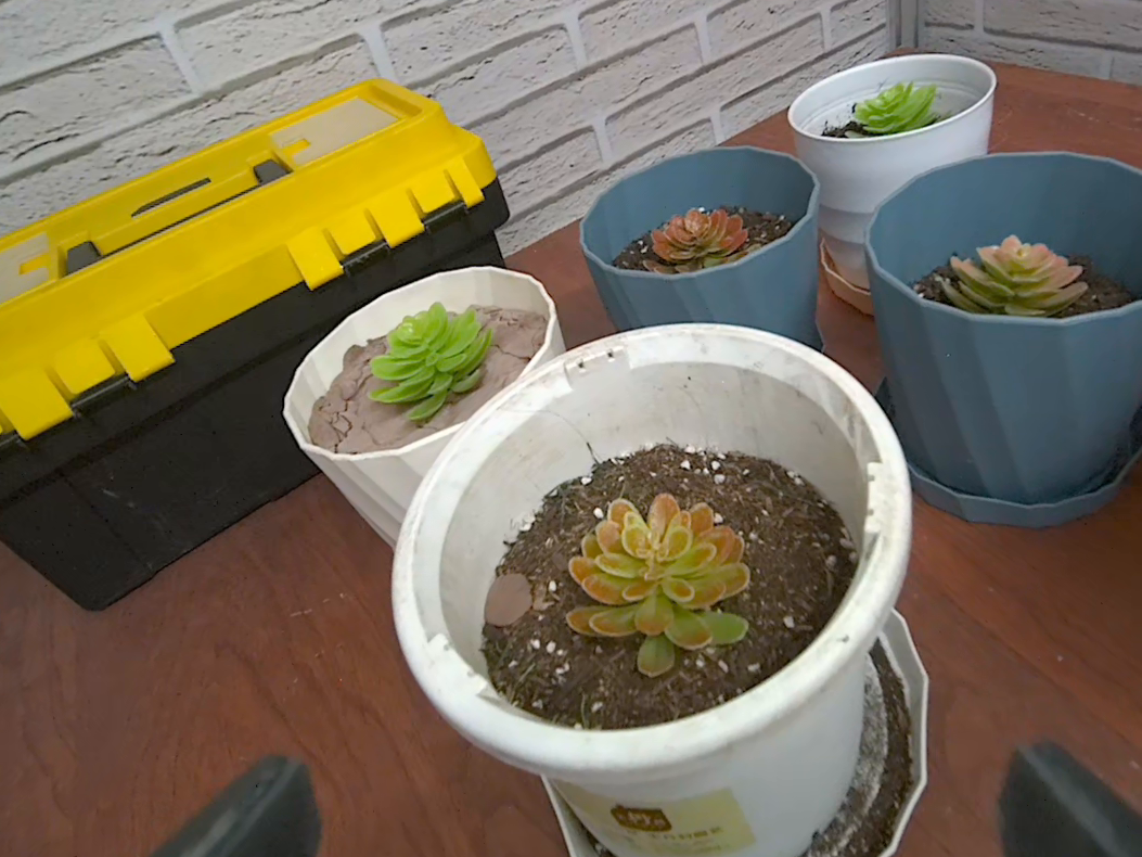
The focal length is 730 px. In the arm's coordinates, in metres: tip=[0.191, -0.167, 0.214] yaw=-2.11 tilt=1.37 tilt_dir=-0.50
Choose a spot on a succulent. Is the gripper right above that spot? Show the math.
Succulent: pixel (662, 567)
Going straight down, the gripper lands: below the picture
Gap right in the picture ≈ -0.019 m
Gap up in the picture ≈ 0.105 m
Picture right, in the arm's axes = (cos(yaw), sin(yaw)) = (cos(-2.11), sin(-2.11)) = (-0.513, -0.858)
Picture up, in the arm's axes = (-sin(yaw), cos(yaw)) = (0.858, -0.513)
Move = gap right × picture right + gap up × picture up = -0.019 × (-0.513, -0.858) + 0.105 × (0.858, -0.513) = (0.100, -0.038) m
Target = tip + move = (0.191, -0.167) + (0.100, -0.038) = (0.291, -0.205) m
Length of the move = √(0.100² + (-0.038)²) = 0.107 m
Lined up (within 0.02 m)? 0.107 ≥ 0.02, so no
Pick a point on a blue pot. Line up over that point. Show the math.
Blue pot: pixel (1016, 400)
Going straight down, the gripper lands: below the picture
Gap right in the picture ≈ 0.128 m
Gap up in the picture ≈ 0.190 m
Picture right, in the arm's axes = (cos(yaw), sin(yaw)) = (cos(-2.11), sin(-2.11)) = (-0.513, -0.858)
Picture up, in the arm's axes = (-sin(yaw), cos(yaw)) = (0.858, -0.513)
Move = gap right × picture right + gap up × picture up = 0.128 × (-0.513, -0.858) + 0.190 × (0.858, -0.513) = (0.097, -0.207) m
Target = tip + move = (0.191, -0.167) + (0.097, -0.207) = (0.288, -0.374) m
Length of the move = √(0.097² + (-0.207)²) = 0.229 m
Lined up before the move (within 0.02 m)? 0.229 ≥ 0.02, so no
